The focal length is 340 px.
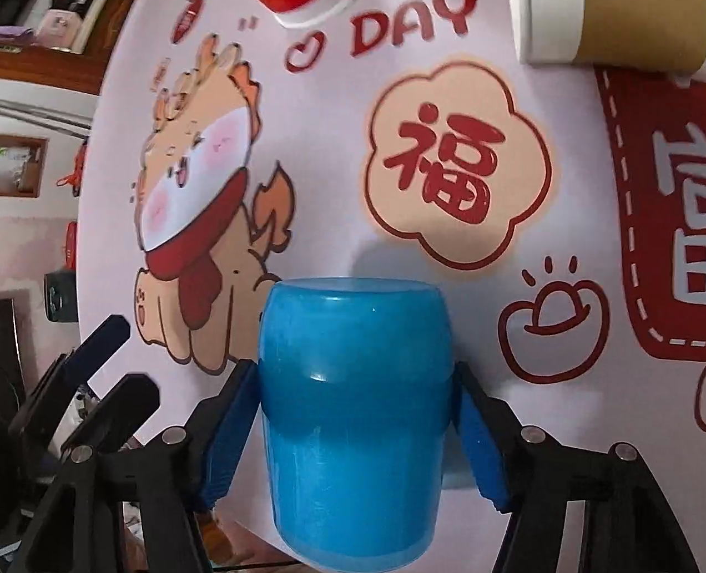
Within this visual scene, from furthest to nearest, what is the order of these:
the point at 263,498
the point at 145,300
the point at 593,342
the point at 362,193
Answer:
the point at 145,300
the point at 263,498
the point at 362,193
the point at 593,342

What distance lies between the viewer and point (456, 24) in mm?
121

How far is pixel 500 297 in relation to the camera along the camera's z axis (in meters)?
0.123

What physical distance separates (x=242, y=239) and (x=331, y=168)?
7.1 centimetres

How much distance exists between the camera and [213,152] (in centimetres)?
20.8

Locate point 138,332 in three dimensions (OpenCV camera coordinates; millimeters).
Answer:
(-207, 45, 280)

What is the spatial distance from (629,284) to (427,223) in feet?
0.283

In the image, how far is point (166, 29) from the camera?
0.271 meters

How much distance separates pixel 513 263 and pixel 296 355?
86 mm

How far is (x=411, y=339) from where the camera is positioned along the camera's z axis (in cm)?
8.9

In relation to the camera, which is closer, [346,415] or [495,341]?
[346,415]

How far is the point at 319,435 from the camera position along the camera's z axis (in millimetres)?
89

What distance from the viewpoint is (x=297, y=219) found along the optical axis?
6.74 inches

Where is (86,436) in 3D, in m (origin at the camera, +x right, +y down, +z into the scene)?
(-0.101, 0.057, 0.090)

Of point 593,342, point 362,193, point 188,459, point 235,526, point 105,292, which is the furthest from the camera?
point 105,292

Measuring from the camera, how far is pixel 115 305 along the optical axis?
315 mm

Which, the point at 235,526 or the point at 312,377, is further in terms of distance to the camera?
the point at 235,526

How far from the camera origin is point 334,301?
0.089m

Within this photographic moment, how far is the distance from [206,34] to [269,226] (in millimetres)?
214

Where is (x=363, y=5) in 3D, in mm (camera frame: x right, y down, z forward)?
(6, -159, 144)

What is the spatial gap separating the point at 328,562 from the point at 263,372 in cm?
7.3

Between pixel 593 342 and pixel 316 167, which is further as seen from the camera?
pixel 316 167

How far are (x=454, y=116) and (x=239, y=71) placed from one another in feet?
0.529
